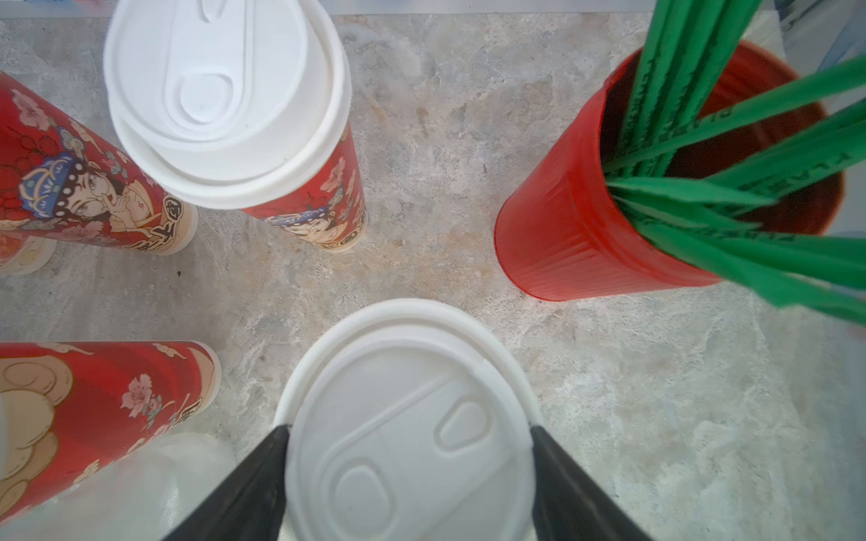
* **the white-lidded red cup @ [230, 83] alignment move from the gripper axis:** 6.4 cm left, 9.5 cm up
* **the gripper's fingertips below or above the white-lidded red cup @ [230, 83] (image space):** below
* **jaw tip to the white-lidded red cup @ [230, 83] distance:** 12.7 cm
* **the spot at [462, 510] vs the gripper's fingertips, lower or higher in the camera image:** lower
